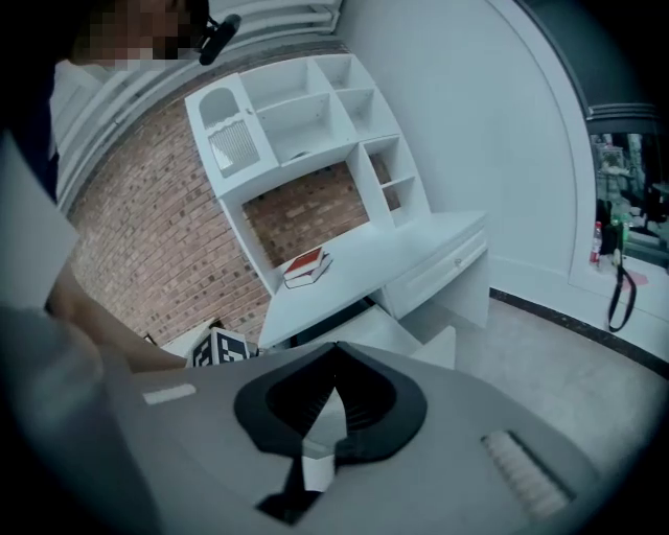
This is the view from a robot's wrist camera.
Checking the desk at 418,246 against pixel 202,188, the farther from the camera turns out to be pixel 202,188.
As the crow flies, pixel 429,320 to the desk at 418,246 is 32.0 in.
Of the two, pixel 429,320 and pixel 222,183, the farther is pixel 429,320.
Pixel 344,252 is at a depth of 32.8 in.
Pixel 469,273 has a depth from the camera of 28.7 in.
The camera sees pixel 211,231 at a depth of 31.8 in.
